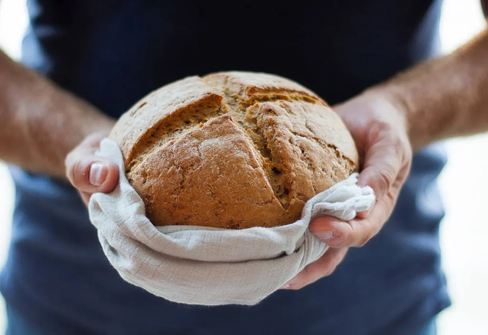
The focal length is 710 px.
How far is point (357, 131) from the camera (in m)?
0.775
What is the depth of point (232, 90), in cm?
71.4
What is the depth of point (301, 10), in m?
0.865
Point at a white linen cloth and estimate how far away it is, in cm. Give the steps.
Location: (211, 248)
Edge pixels: (102, 246), (373, 203)
Apparent size = √((373 - 102)² + (246 - 203)²) = 274 px
Physical size ≈ 24.5 cm
Distance from the camera = focal length × physical size / apparent size = 710 × 24.5 / 274 = 63.5 cm
